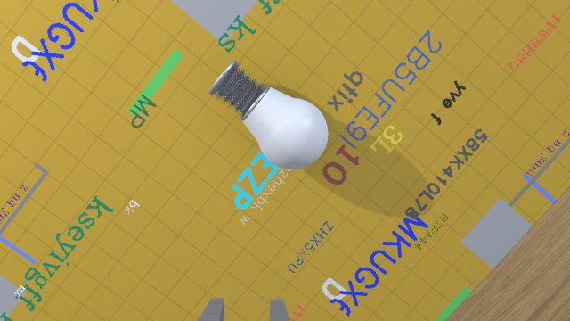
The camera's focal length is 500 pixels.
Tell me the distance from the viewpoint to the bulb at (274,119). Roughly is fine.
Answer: 11 inches
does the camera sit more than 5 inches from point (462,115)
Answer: yes
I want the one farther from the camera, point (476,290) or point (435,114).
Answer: point (476,290)
